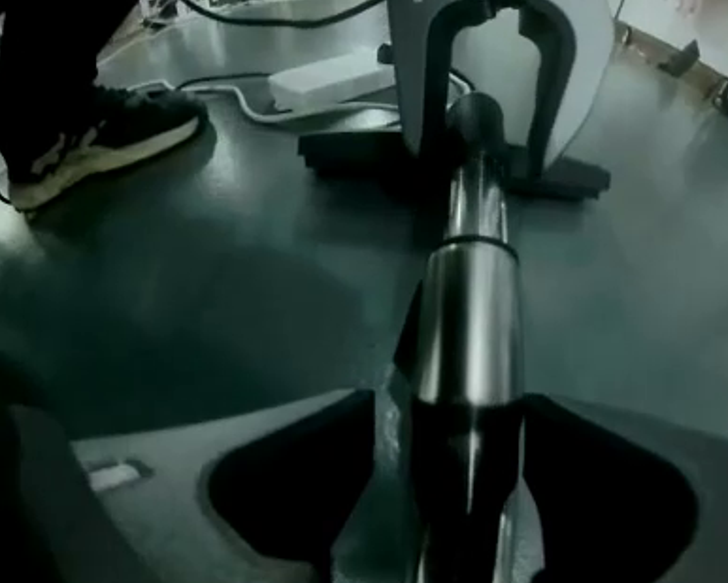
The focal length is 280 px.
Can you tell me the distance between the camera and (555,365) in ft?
0.481

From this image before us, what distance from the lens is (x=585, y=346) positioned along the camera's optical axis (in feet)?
0.485

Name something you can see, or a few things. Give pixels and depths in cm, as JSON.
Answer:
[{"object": "floor nozzle", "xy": [340, 149], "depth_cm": 21.2}]

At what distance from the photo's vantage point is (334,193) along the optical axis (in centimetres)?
23.1

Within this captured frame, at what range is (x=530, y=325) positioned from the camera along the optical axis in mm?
161

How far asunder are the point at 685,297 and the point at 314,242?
313mm

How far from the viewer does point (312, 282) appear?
0.632 ft

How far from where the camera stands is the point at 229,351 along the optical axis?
0.577 ft

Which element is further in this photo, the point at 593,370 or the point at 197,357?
the point at 197,357

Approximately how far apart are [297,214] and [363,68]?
23.6cm

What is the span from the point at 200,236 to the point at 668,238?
42.9cm

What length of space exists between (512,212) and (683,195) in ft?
0.915

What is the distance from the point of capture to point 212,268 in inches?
8.18

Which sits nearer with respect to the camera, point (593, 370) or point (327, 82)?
point (593, 370)

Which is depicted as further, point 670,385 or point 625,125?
point 625,125

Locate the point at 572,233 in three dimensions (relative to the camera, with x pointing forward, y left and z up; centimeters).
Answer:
(19.0, -17.0, 4.6)

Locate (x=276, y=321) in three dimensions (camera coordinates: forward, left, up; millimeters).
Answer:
(182, 54, -19)

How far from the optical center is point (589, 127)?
0.901 ft
